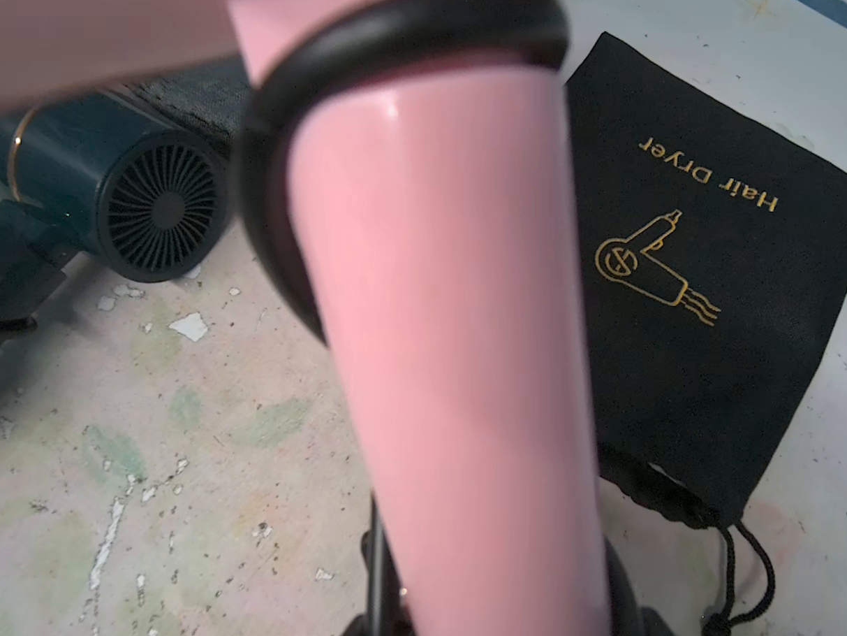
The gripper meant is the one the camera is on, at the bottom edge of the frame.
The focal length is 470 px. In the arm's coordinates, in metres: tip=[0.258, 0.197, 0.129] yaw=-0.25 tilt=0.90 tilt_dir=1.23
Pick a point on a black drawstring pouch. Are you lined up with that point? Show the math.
Black drawstring pouch: pixel (725, 228)
Spot straight below the gripper: (461, 610)
Gap right in the image ≈ 0.150 m
Gap up in the image ≈ 0.194 m
Image right, in the arm's axes = (cos(yaw), sin(yaw)) = (cos(-0.25), sin(-0.25)) = (0.969, -0.247)
Image up, in the arm's axes = (-sin(yaw), cos(yaw)) = (0.247, 0.969)
Move = gap right × image right + gap up × image up = 0.150 × (0.969, -0.247) + 0.194 × (0.247, 0.969) = (0.193, 0.151) m
New position = tip + move = (0.258, 0.197) + (0.193, 0.151) = (0.451, 0.348) m
Length of the move = √(0.193² + 0.151²) = 0.245 m
Lined up (within 0.02 m)? 0.245 ≥ 0.02, so no
